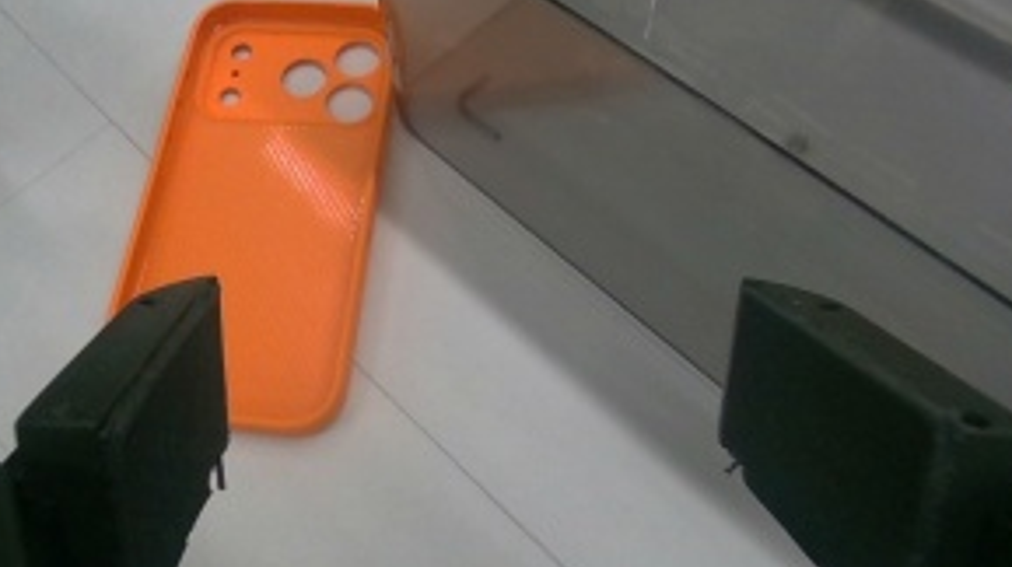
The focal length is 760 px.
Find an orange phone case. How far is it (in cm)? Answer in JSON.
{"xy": [264, 176], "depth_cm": 25.6}
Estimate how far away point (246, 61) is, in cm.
27.7
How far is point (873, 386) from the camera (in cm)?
7.4
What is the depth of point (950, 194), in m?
0.235
